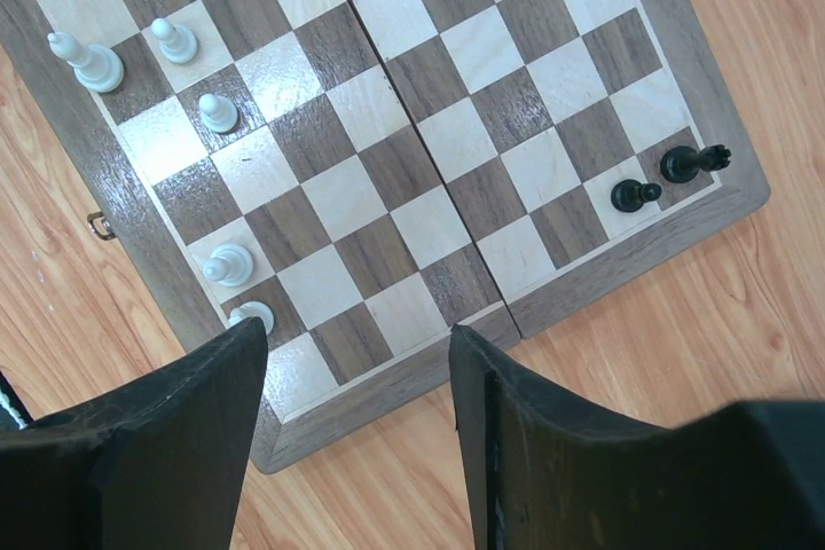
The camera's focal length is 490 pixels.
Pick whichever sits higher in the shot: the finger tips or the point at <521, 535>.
the finger tips
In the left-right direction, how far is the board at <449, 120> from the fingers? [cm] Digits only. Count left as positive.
-4
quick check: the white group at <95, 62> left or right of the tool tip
left
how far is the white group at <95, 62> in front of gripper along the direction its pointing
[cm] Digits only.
12
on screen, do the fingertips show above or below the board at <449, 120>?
below
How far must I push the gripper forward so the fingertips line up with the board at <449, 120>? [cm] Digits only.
12
